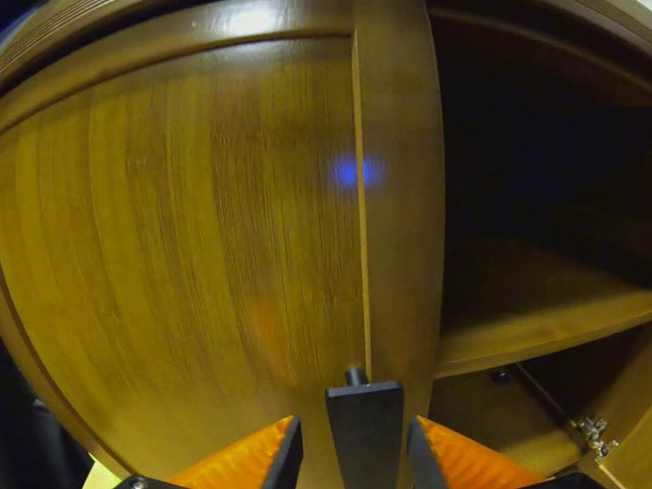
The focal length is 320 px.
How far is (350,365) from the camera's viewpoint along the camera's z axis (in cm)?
12.8

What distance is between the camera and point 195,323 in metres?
0.120

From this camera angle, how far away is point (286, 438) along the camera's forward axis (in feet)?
0.344

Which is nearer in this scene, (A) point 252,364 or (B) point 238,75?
(B) point 238,75

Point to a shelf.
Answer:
(535, 301)

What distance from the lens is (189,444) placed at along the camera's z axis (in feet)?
0.479

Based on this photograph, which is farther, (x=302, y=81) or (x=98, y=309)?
(x=98, y=309)

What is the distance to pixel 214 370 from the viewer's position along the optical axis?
0.128 m

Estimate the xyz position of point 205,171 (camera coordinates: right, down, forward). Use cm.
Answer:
(-4.1, -2.9, 10.2)

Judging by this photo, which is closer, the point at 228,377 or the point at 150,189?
the point at 150,189

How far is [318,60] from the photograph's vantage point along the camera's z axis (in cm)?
8.9

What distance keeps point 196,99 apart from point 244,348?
0.364 feet

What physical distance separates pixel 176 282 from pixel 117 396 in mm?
101

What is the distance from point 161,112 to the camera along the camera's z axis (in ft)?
0.307

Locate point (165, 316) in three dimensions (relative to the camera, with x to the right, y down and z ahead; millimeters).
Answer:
(-69, 32, 119)

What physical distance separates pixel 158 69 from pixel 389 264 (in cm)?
11.9

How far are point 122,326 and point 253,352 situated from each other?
65 mm

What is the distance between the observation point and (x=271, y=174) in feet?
0.337
